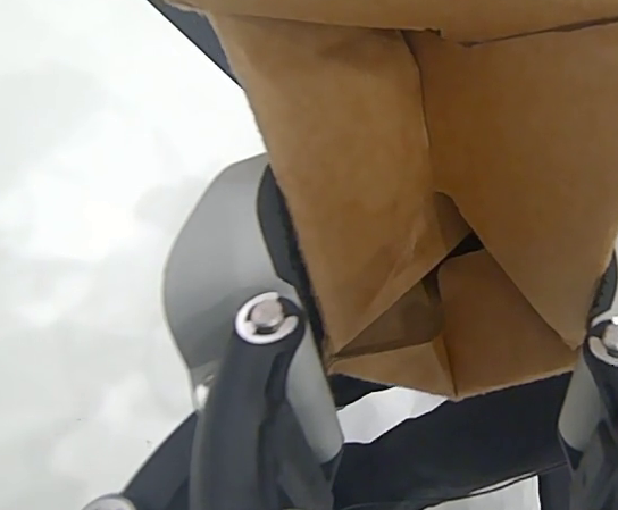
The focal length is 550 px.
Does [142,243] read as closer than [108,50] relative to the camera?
Yes

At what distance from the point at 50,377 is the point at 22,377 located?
0.73 inches

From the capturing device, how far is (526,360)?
123 mm

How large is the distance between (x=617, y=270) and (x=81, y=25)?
0.636 m

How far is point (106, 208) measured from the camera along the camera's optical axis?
0.550 metres

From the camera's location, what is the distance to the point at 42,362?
47.0cm

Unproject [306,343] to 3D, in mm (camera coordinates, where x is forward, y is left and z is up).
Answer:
(94, 0, -15)

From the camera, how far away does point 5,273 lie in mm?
479

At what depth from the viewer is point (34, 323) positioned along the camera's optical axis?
47.7 cm

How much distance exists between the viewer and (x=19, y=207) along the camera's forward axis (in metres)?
0.505

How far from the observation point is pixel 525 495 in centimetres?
178.5

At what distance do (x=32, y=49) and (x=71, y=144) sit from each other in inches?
4.05

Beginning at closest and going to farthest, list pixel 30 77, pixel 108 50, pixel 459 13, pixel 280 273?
pixel 459 13 → pixel 280 273 → pixel 30 77 → pixel 108 50

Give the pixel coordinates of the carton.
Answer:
[451, 81]

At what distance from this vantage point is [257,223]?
4.18 inches

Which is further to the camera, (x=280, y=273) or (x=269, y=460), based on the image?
(x=280, y=273)

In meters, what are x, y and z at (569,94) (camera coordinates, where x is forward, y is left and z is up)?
(0.076, -0.039, 0.025)

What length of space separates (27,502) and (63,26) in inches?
17.04
